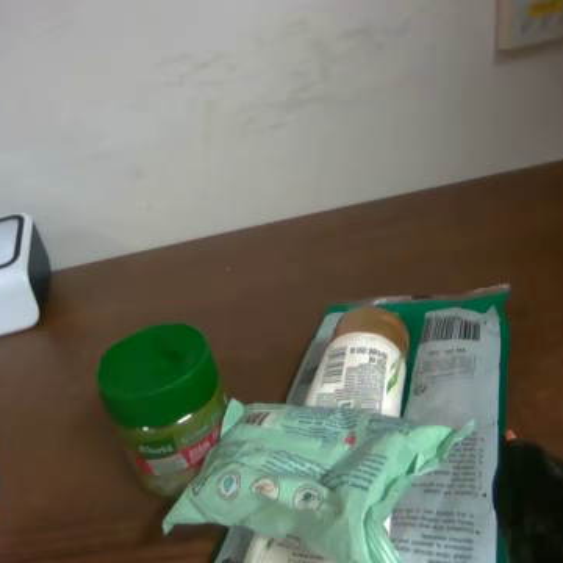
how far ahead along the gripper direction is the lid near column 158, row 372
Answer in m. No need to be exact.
Looks like 0.15 m.

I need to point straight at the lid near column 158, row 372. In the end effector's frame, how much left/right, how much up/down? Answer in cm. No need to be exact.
The gripper should go 4 cm to the left and 9 cm down.

